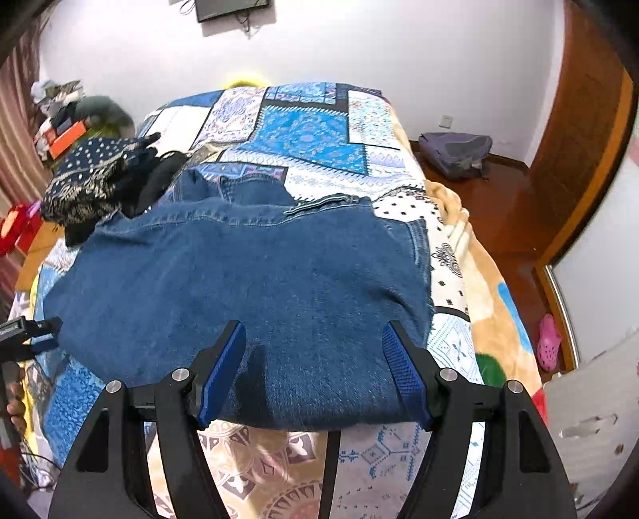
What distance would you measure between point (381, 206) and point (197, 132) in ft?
1.794

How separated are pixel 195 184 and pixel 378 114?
0.517m

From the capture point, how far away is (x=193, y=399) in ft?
0.206

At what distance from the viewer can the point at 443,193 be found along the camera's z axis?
0.342 m

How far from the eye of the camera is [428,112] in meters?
1.192

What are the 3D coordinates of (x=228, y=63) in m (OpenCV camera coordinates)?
(-0.462, -1.124, 0.975)

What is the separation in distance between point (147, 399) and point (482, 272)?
1.076ft

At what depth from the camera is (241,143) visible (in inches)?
19.21

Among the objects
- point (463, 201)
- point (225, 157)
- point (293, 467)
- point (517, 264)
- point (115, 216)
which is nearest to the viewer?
point (293, 467)

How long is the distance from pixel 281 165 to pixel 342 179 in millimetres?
107

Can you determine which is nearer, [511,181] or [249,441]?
[249,441]

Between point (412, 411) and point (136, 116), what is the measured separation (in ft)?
6.350

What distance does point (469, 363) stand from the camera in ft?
0.505

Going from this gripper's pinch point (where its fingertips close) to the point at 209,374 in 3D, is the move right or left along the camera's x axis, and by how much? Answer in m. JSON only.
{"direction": "left", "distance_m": 0.036}

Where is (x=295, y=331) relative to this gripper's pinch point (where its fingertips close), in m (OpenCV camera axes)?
(-0.011, 0.004, 0.017)

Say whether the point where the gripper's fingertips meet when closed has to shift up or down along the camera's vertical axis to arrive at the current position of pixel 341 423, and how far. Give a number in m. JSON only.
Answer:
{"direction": "down", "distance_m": 0.048}

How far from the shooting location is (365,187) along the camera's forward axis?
15.65 inches

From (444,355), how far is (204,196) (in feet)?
1.084

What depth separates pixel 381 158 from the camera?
1.532 ft

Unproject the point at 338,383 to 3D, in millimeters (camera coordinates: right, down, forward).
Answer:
(14, 61, 117)

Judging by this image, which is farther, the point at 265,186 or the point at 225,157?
the point at 225,157

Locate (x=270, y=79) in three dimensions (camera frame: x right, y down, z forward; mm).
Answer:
(-227, -1042, 1086)

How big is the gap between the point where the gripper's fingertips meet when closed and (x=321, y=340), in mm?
13

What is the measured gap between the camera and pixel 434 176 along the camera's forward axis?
1225 mm

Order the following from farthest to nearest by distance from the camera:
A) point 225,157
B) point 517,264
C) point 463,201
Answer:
1. point 463,201
2. point 517,264
3. point 225,157

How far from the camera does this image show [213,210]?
281 mm
